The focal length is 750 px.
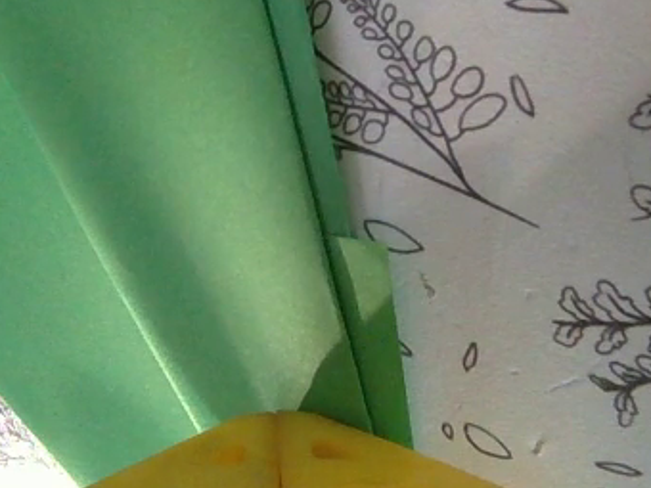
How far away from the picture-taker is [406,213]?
77 mm

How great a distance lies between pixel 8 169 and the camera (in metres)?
0.10

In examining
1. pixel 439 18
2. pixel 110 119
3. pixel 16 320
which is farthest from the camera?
pixel 16 320

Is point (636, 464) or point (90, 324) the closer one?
point (636, 464)

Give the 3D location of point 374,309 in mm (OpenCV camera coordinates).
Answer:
(5, 7, 82)

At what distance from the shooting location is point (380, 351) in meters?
0.08

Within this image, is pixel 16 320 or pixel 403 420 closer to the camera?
pixel 403 420

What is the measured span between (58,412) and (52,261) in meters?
0.03

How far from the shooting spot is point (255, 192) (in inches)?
3.23

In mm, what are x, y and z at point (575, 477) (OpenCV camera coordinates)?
(25, 23, 79)

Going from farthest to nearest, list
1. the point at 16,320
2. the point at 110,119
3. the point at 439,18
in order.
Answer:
the point at 16,320, the point at 110,119, the point at 439,18

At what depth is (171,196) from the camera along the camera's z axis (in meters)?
0.09

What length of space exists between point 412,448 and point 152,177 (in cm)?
4.3

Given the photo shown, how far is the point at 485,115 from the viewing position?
2.74 inches

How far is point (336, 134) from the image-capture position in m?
0.08

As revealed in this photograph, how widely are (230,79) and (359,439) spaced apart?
1.63 inches

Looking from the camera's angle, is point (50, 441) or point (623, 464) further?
point (50, 441)

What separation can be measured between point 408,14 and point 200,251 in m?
0.04

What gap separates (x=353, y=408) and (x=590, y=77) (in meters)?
0.04

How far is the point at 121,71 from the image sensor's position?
85mm

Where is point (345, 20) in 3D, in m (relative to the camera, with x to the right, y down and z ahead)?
(0.002, -0.022, 0.073)

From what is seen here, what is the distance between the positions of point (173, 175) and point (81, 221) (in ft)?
0.07

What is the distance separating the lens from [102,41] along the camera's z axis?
0.278 ft
